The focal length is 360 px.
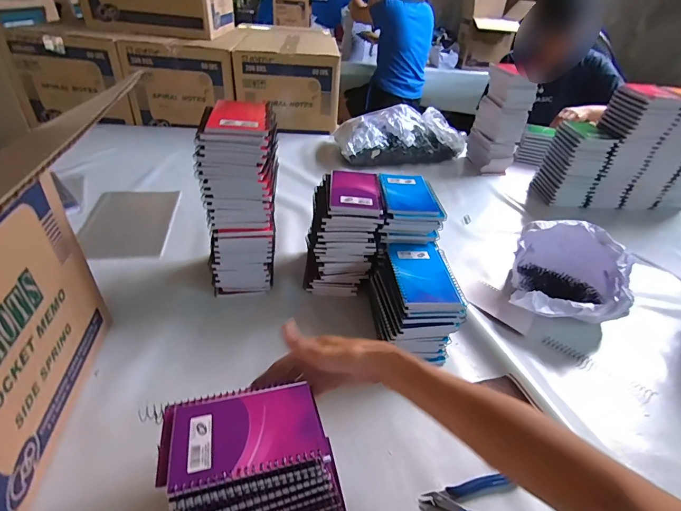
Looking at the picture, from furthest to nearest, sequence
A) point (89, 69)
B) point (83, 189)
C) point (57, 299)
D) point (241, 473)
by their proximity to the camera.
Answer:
point (89, 69)
point (83, 189)
point (57, 299)
point (241, 473)

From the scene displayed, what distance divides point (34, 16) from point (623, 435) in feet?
9.682

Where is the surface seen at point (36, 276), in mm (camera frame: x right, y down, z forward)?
(-324, 22, 388)

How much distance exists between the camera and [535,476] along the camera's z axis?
0.313 m

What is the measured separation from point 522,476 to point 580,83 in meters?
1.565

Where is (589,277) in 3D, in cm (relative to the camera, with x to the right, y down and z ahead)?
(46.5, 4.2, 67.7)

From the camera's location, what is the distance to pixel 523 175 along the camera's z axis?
113.3cm

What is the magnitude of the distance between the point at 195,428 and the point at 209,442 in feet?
0.068

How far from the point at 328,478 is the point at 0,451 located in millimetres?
294

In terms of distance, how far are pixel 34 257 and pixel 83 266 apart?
0.338 feet

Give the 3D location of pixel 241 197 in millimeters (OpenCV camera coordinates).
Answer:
(-144, -85, 530)

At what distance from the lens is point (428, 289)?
0.516m

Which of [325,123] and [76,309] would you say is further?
[325,123]

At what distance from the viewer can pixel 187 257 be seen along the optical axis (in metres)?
0.717

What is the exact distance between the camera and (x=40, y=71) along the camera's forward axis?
1.162 meters

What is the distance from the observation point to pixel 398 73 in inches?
83.80

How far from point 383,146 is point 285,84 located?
416 millimetres

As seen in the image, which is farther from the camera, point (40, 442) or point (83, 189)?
point (83, 189)

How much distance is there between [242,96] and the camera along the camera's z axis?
1.224 meters

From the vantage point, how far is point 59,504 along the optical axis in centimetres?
36.0

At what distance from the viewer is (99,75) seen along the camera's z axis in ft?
3.875

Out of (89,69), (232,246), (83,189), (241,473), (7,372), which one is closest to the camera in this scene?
(241,473)

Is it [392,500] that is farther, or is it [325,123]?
[325,123]
